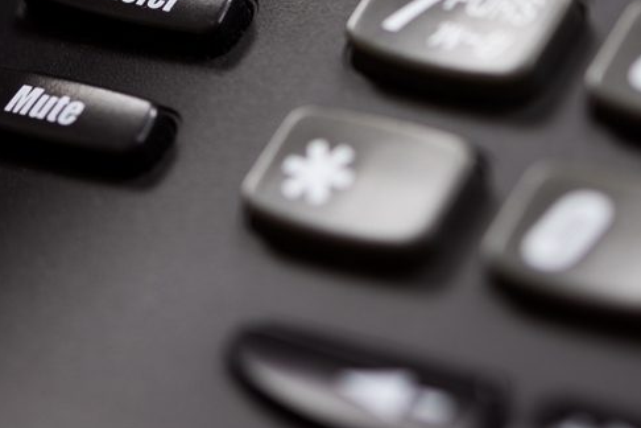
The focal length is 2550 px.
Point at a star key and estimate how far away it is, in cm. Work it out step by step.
Pixel: (356, 181)
Edge pixels: (245, 184), (470, 178)
Apparent size = √((470 − 245)² + (184 − 178)²) = 225 px
Actual size ≈ 1.2 cm
Distance = focal length × actual size ÷ apparent size = 2550 × 1.2 ÷ 225 = 13.6 cm
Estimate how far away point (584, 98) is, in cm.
14.1
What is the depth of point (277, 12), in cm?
15.3
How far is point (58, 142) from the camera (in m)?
0.151
